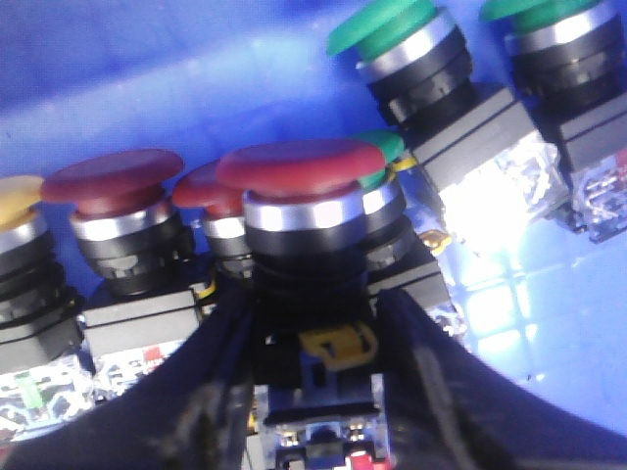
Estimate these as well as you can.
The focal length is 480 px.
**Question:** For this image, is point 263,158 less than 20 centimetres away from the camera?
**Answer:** yes

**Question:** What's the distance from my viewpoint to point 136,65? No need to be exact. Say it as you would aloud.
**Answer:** fifteen centimetres

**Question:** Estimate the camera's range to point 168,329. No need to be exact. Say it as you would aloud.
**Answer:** fourteen centimetres

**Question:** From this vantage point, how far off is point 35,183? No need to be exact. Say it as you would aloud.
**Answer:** thirteen centimetres

